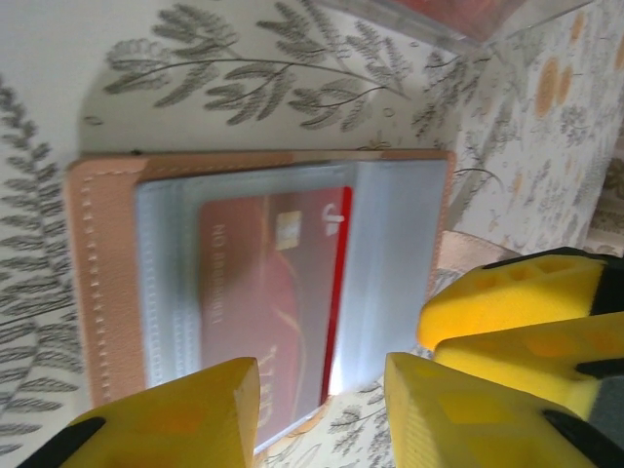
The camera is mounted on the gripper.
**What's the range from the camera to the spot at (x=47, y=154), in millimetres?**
approx. 73 millimetres

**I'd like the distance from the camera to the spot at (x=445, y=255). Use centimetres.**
approx. 20.3 centimetres

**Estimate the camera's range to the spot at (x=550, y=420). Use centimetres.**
approx. 6.0 centimetres

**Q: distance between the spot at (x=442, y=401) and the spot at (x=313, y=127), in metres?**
approx. 0.085 metres

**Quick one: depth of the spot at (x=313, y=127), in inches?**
approx. 4.7 inches

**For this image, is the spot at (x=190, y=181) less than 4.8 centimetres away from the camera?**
no

